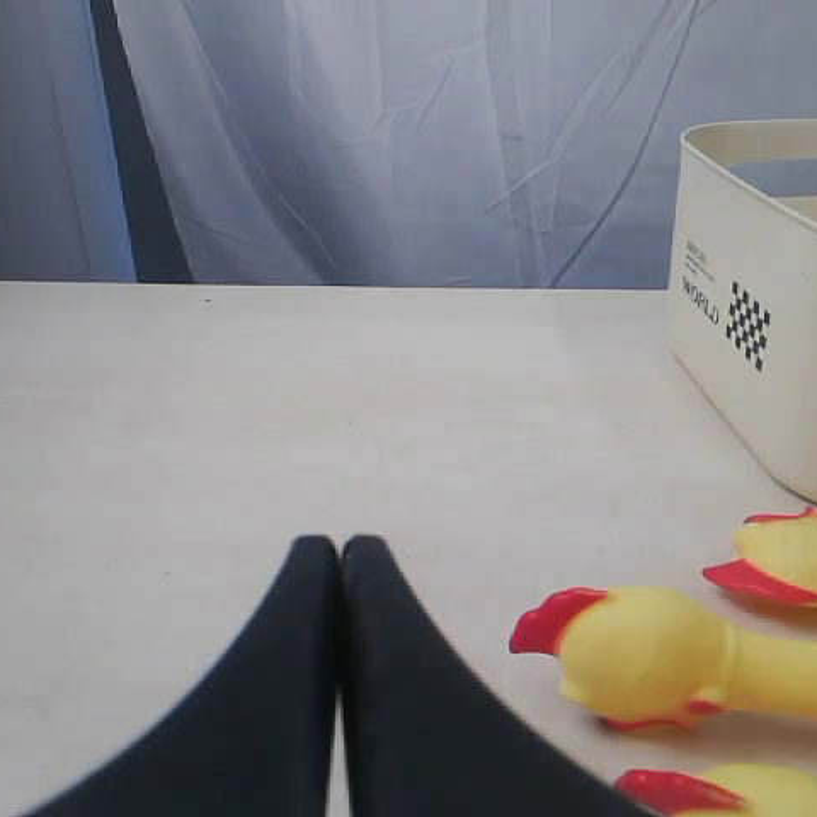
(1) I need to know whether the gripped rubber chicken at pixel [814, 560] is less than 39 cm from the hand's fingertips. Yes or no?
Solution: yes
